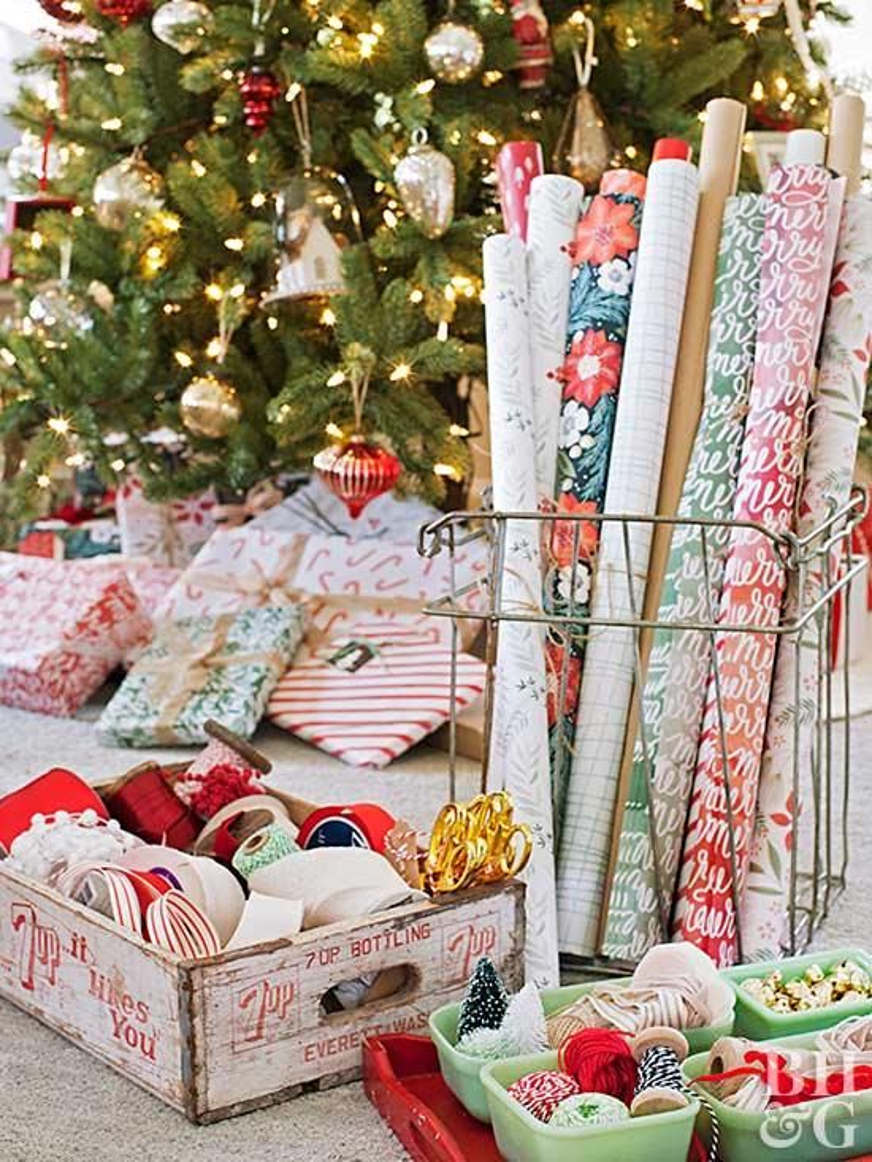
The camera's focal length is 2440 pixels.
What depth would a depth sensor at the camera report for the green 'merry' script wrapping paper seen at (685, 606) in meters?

2.18 m

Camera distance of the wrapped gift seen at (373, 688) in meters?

3.05 m

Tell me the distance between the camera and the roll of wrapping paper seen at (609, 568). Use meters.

2.19 m

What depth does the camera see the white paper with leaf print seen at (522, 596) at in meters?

2.17 m

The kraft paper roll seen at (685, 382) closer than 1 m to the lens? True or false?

False

